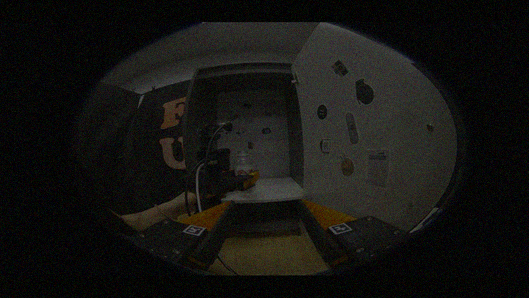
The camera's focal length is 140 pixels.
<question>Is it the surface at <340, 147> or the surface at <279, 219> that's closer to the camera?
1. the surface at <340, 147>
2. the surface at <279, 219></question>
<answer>1.</answer>
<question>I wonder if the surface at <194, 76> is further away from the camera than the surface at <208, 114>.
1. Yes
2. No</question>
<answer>2.</answer>
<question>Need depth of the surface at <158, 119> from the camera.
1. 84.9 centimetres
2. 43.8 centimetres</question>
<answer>1.</answer>
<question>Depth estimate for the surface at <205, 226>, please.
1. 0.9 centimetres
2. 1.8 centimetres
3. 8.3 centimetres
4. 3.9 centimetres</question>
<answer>3.</answer>
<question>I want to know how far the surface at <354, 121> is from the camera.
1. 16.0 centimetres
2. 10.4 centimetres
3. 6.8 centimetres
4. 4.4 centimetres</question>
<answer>1.</answer>
